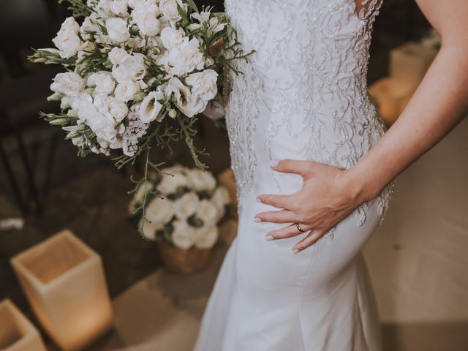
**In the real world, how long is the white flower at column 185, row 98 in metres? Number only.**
0.07

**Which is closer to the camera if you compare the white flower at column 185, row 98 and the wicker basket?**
white flower

